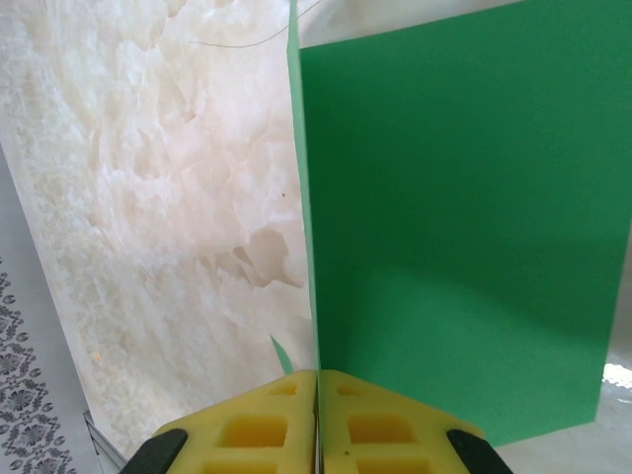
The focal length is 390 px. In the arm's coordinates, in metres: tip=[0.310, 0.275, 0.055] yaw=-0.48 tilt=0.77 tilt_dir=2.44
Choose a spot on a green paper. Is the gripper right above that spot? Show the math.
Green paper: pixel (468, 183)
Going straight down, the gripper lands at: (411, 323)
Offset right in the image: about 0.014 m
Offset up in the image: about 0.046 m
Image right, in the arm's axes = (cos(yaw), sin(yaw)) = (cos(-0.48), sin(-0.48)) = (0.887, -0.462)
Image up, in the arm's axes = (-sin(yaw), cos(yaw)) = (0.462, 0.887)
Move = offset right * image right + offset up * image up = 0.014 * (0.887, -0.462) + 0.046 * (0.462, 0.887) = (0.034, 0.034) m
Target = tip + move = (0.310, 0.275) + (0.034, 0.034) = (0.344, 0.309) m
Length of the move = sqrt(0.034^2 + 0.034^2) = 0.048 m
Lined up (within 0.02 m)? 0.048 >= 0.02, so no
